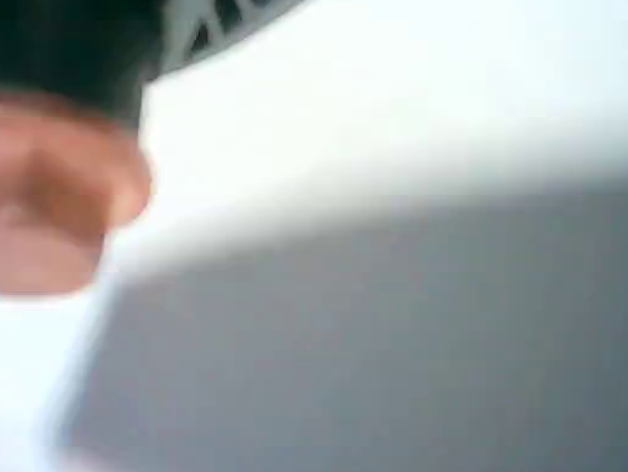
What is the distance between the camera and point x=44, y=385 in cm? About 23.2 cm
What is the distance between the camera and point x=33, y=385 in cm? About 23.2 cm
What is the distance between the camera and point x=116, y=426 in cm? About 21.6 cm
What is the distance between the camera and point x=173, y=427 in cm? About 21.3 cm
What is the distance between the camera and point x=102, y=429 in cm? About 21.6 cm
